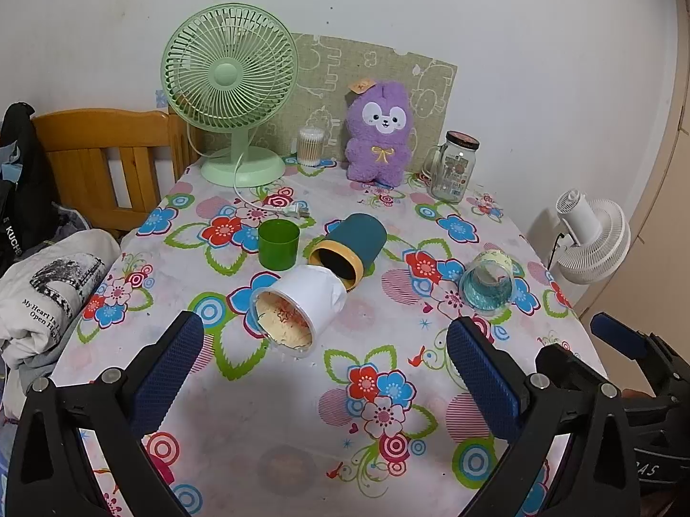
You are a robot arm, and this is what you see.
Prompt: A robot must reject the incorrect claim about distance to the camera. Which does it reject: the fan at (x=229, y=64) is nearer or the purple plush is nearer?
Response: The purple plush is nearer

Prompt: If only the right half of the picture were kept, would the fan be cropped out?
Response: Yes

Prompt: Tracing a straight line with your finger from the jar toward the fan, do you move left or right?
Response: Left

Prompt: Name the side of the jar where the green cup isn't, right or left.
Response: Right

Prompt: Which one is the better candidate to be covered up by placing the other over it, the purple plush or the green cup?
Response: The green cup

Prompt: With scissors working down from the picture's top, which of the purple plush or the green cup do they reach first?
Response: The purple plush

